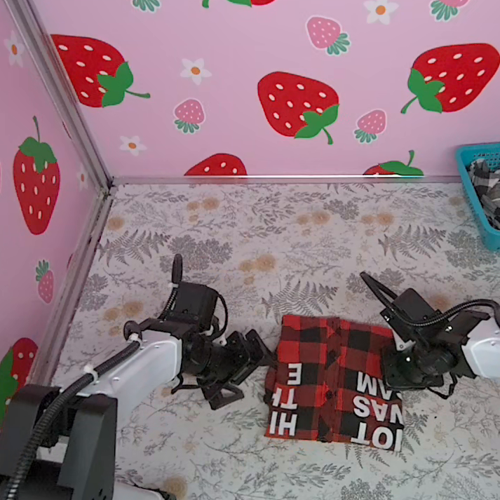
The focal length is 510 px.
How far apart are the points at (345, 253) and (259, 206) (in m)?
0.240
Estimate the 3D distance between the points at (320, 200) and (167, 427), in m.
0.585
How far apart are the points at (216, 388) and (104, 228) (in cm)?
53.0
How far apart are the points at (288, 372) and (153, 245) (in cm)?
43.5
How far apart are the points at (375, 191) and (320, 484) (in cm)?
65.3
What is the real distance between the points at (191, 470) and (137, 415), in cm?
13.8
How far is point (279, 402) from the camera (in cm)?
85.5
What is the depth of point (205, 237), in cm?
113.0
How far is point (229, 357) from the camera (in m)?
0.802
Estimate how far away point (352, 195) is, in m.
1.210
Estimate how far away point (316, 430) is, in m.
0.828
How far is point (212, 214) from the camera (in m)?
1.172
